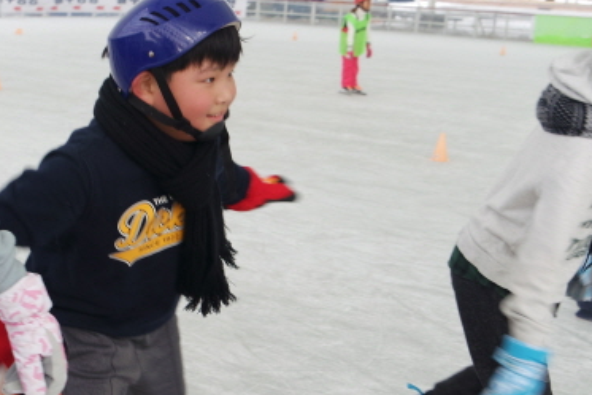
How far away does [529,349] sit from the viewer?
175cm

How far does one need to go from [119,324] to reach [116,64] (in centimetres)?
53

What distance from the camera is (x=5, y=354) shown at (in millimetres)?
1353

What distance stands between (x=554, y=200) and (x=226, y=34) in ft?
2.46

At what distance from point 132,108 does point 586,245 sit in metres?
1.04

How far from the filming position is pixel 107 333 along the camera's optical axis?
5.46 ft

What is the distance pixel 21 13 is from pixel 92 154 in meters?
20.4

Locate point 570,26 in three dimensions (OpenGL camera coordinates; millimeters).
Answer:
(5976, 3762, -19828)

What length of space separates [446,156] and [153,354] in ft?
15.8

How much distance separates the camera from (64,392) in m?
1.63

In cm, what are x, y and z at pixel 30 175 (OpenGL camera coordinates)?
(-49, 4, -155)

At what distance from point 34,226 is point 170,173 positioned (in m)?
0.33

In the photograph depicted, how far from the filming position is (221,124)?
5.93ft

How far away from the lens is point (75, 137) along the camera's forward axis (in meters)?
1.68

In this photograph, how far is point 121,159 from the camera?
5.52ft

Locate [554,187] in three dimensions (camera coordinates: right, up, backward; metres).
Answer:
(0.52, 0.02, -1.83)

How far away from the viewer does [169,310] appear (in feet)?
5.92

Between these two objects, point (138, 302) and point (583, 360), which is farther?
point (583, 360)

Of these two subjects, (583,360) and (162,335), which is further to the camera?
(583,360)

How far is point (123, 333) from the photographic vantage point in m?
1.68
